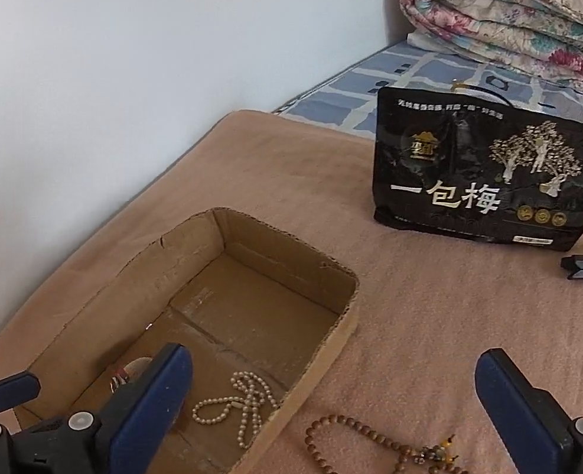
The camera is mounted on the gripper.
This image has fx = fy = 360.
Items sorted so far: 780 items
From where the camera sits, does the folded floral quilt at (528, 15) lie nearer than the black snack bag at (490, 178)?
No
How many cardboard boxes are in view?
One box
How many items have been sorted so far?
780 items
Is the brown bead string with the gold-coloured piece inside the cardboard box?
No, it is lying outside the box.
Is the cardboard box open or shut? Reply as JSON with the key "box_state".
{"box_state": "open"}
If I'm looking through this camera, how far away is the spot at pixel (123, 155)? Report lengths in millimetres. Reply in plain English.
In camera coordinates, the spot at pixel (123, 155) has a depth of 443 millimeters.
